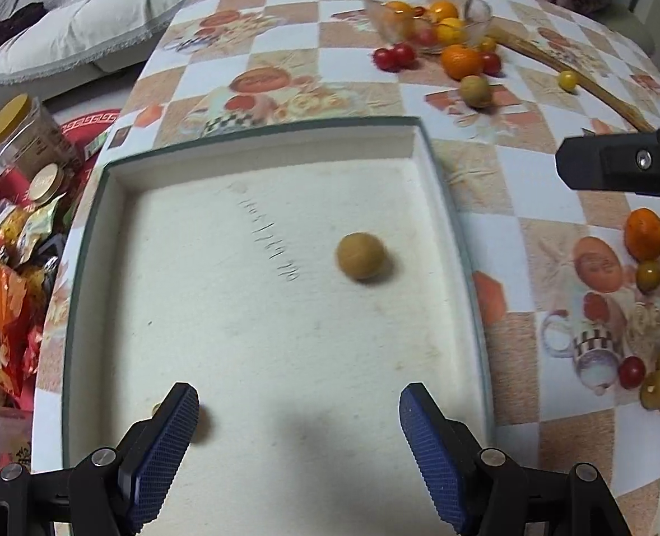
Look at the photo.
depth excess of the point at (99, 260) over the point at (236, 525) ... 5 centimeters.
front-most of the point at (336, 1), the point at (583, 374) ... The point at (583, 374).
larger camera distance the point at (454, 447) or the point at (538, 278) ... The point at (538, 278).
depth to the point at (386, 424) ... 16 centimeters.
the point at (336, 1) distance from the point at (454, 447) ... 45 centimeters.
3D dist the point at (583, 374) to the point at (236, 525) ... 22 centimeters.
